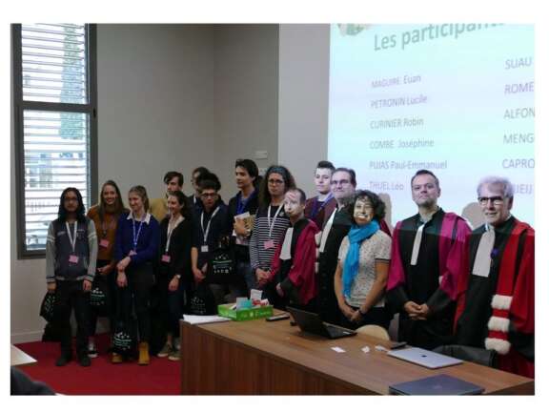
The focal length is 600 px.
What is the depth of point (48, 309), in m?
5.383
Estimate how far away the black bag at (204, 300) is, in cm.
521.5
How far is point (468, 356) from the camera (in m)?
2.918
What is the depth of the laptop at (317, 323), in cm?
320.2
